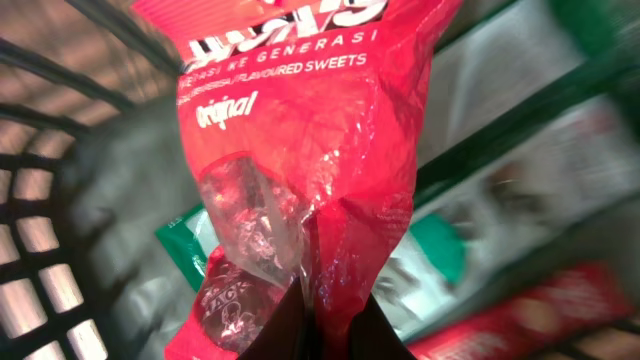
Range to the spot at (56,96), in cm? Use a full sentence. From the lens, the spot at (56,96) is about 16.7 cm away.
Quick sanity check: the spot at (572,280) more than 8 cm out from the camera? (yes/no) Yes.
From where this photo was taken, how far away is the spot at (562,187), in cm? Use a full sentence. The camera sees the spot at (562,187) at a depth of 18.6 cm.
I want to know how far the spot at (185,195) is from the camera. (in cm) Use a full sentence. The distance from the camera to the spot at (185,195) is 20.0 cm.
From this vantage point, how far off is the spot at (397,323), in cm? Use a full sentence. The depth of the spot at (397,323) is 19.0 cm.
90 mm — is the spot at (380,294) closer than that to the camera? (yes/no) No.
